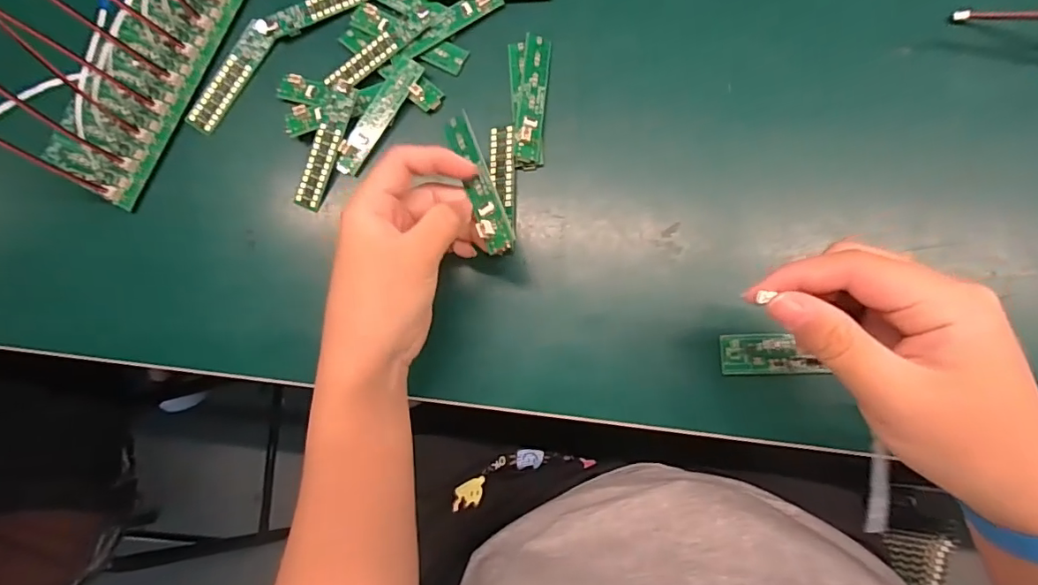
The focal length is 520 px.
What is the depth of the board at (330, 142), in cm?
33.9
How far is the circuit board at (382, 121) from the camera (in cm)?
33.7
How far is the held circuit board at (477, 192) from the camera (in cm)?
28.2
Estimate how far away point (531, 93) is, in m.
0.323
